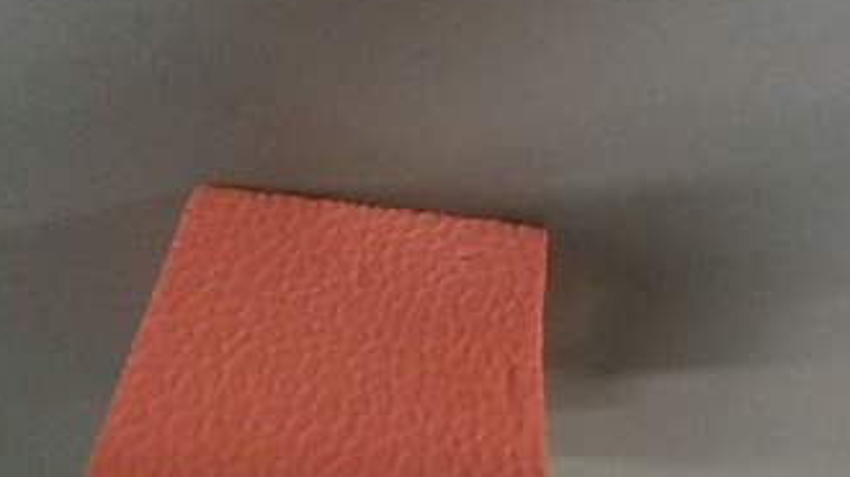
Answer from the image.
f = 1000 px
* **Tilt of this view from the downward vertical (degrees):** 41 deg
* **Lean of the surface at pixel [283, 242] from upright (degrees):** 3 deg
